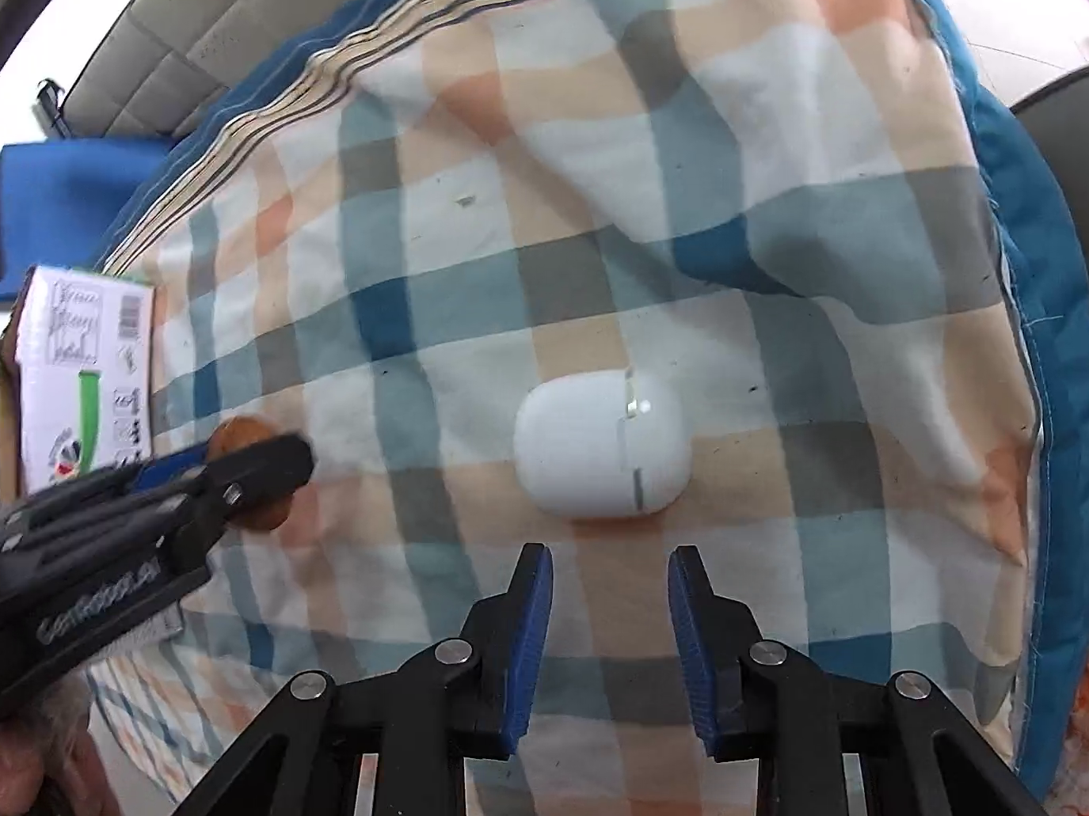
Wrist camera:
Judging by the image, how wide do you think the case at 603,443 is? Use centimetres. I'd estimate 4.9 cm.
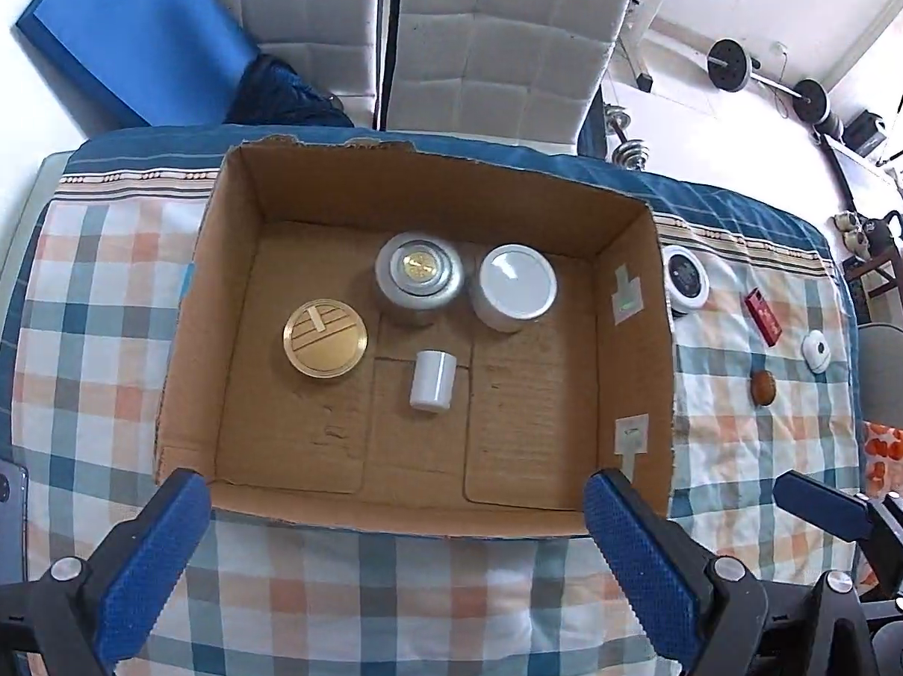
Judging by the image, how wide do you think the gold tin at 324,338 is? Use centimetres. I'd estimate 6.4 cm.
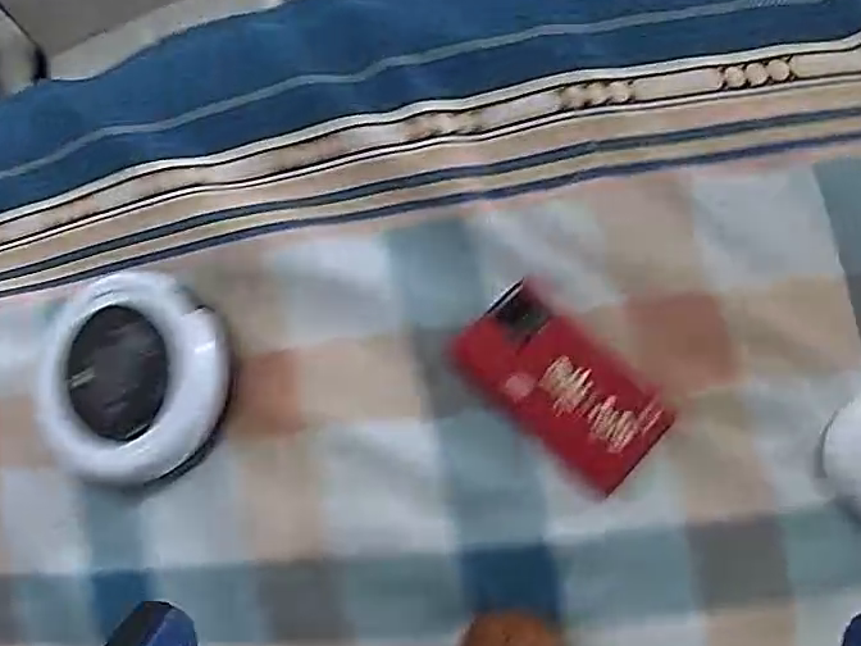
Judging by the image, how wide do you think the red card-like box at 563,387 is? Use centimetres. I'd estimate 3.6 cm.
